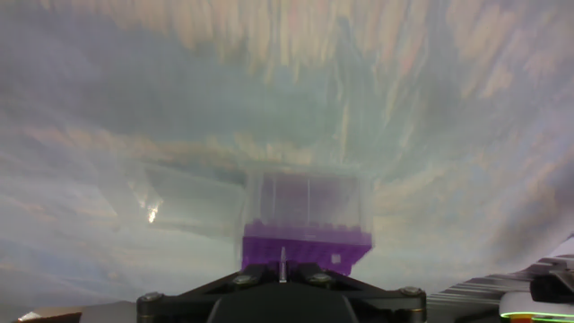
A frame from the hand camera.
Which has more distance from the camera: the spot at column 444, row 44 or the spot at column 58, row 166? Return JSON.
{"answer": "spot at column 58, row 166"}
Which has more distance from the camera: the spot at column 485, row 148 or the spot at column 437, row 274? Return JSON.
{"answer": "spot at column 437, row 274"}
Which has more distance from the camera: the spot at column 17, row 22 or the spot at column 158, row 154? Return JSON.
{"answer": "spot at column 158, row 154"}
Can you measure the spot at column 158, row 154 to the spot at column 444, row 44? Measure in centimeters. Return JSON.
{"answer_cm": 17.0}
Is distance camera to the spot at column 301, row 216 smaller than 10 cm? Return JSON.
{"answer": false}
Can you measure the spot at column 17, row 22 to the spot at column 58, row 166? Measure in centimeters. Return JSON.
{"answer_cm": 13.1}
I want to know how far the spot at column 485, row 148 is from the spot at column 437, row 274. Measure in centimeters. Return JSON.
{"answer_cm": 32.1}
